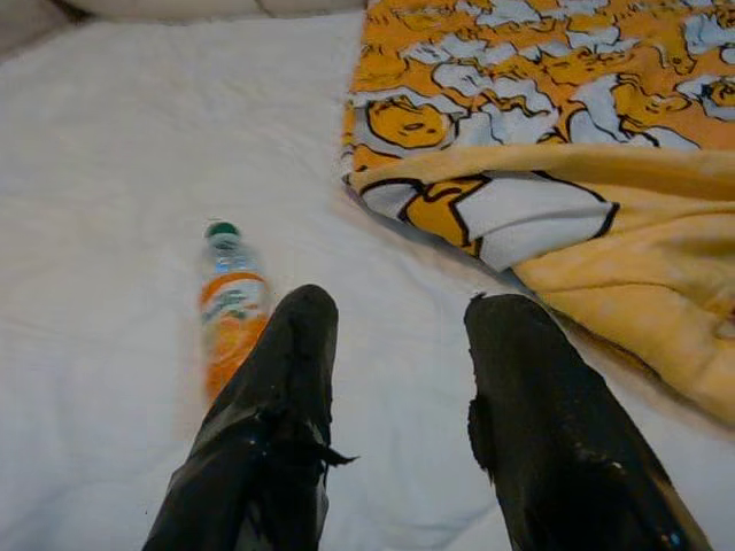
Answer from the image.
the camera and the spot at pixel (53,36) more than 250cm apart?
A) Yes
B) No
B
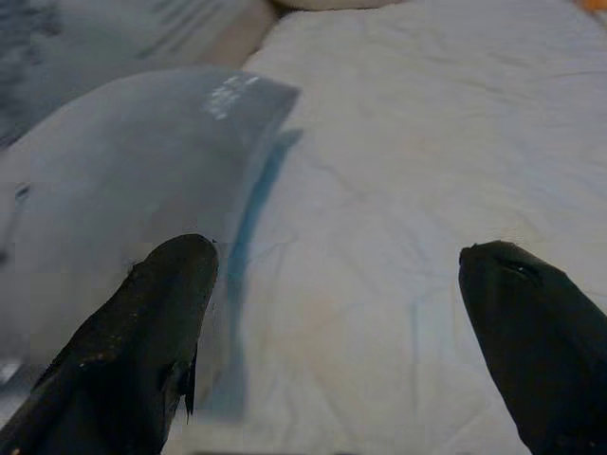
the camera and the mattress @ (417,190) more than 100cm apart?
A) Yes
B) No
B
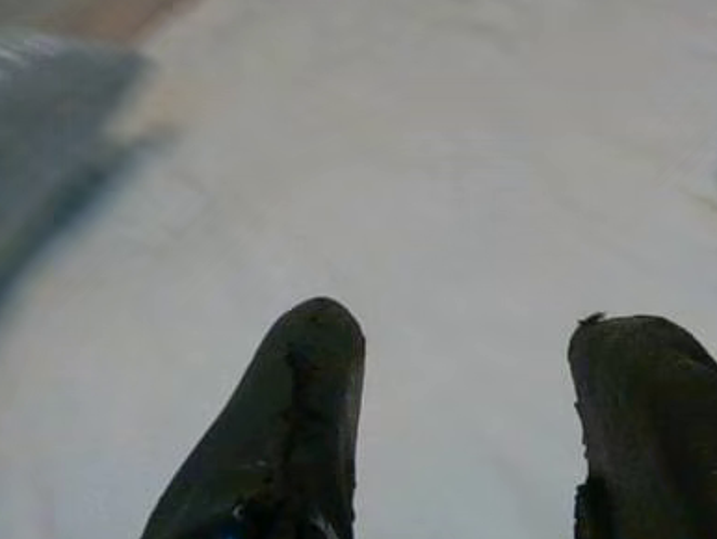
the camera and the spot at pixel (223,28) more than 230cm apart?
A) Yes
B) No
B
